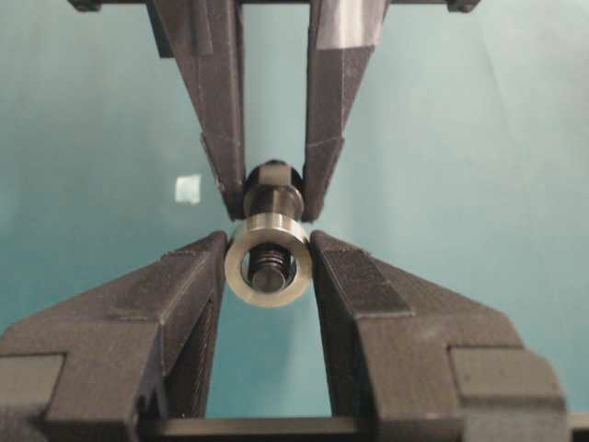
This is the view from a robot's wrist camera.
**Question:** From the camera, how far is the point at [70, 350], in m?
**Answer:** 0.077 metres from the camera.

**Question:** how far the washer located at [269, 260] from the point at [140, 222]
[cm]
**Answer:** It's about 11.1 centimetres.

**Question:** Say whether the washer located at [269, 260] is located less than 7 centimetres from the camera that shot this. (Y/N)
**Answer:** N

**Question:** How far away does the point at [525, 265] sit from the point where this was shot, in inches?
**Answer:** Close to 10.4 inches.

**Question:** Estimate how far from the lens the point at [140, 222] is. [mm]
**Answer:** Close to 249 millimetres.

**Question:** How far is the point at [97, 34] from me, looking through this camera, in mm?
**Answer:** It's about 304 millimetres away.

